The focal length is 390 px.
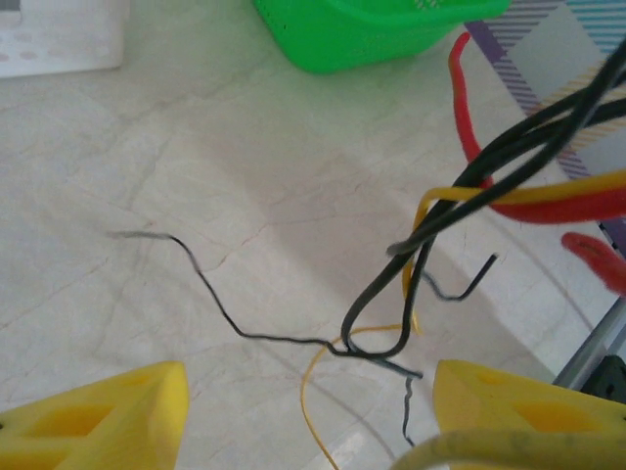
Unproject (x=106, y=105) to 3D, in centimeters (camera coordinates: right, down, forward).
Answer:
(-14.4, -9.4, 27.3)

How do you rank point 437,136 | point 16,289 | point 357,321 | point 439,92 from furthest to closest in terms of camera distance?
1. point 439,92
2. point 437,136
3. point 357,321
4. point 16,289

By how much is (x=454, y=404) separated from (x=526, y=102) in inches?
24.08

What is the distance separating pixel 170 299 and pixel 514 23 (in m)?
0.589

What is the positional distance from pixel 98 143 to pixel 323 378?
0.225m

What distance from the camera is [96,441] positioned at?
0.192ft

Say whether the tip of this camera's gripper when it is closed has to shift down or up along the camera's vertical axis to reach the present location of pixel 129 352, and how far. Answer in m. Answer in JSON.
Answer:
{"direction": "down", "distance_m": 0.034}

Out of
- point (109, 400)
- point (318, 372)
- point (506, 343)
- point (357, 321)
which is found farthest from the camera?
point (506, 343)

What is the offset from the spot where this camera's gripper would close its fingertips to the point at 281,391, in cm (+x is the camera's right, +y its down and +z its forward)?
(-1.8, 6.8, 16.2)

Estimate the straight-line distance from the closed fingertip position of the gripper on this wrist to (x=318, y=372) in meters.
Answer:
0.186

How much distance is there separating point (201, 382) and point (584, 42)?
595mm

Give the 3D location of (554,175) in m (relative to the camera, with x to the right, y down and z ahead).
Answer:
(0.310, -0.076, 0.478)

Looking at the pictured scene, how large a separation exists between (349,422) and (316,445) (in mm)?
28

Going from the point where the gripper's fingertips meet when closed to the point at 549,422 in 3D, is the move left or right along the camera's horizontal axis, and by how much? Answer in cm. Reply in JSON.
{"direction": "right", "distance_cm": 4.5}

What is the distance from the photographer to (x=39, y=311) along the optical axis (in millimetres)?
216

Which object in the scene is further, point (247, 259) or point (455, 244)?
point (455, 244)

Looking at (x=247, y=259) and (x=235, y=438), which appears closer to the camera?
(x=235, y=438)

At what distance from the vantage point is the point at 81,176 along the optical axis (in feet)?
0.819

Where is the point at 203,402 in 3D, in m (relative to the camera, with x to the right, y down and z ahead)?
(-0.063, 0.102, 0.233)

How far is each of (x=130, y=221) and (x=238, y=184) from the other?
0.268 feet

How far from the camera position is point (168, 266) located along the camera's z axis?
0.253 metres

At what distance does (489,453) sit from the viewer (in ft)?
0.223

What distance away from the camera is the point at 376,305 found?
306 millimetres

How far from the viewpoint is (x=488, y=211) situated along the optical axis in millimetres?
401

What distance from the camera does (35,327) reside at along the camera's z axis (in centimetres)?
21.2

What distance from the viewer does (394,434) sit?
27.5 centimetres
